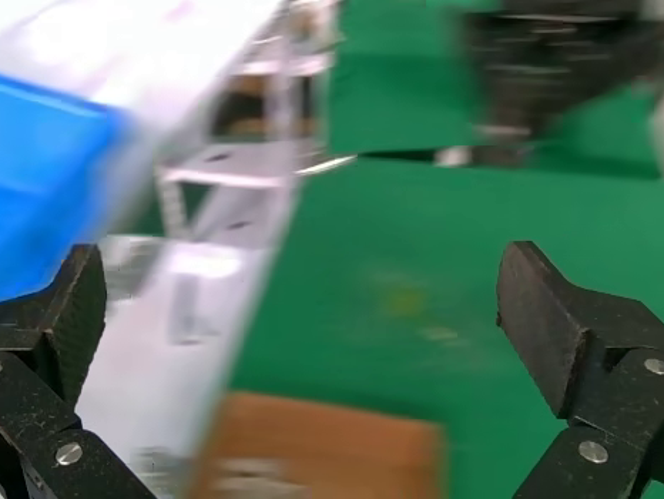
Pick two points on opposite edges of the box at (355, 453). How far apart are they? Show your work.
Physical size ≈ 20.3 cm
Edges: (200, 457), (440, 452)
Apparent size = √((440 - 200)² + (457 - 452)²) = 240 px
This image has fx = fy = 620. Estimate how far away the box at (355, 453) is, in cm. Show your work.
Depth = focal length × physical size / apparent size = 620 × 20.3 / 240 = 52.4 cm
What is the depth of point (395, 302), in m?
0.66
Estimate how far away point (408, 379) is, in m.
0.58
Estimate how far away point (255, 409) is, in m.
0.56
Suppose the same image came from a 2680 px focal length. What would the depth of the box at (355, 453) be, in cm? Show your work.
Depth = focal length × physical size / apparent size = 2680 × 20.3 / 240 = 226.7 cm
